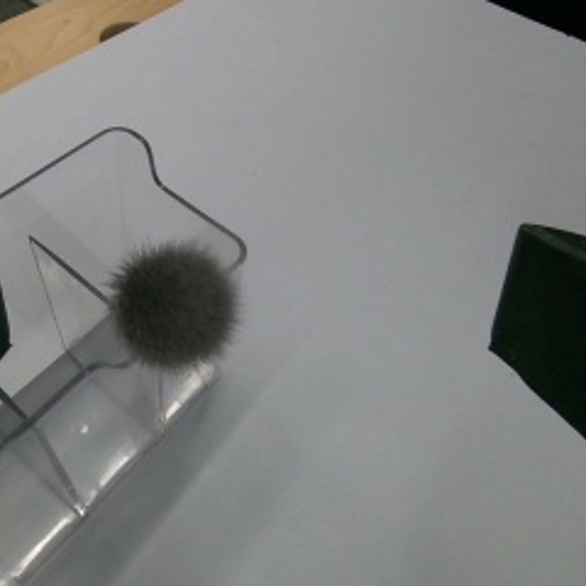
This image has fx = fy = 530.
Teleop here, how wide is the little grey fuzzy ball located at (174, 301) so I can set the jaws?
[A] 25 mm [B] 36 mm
A
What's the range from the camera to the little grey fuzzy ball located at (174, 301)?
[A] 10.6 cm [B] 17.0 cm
A
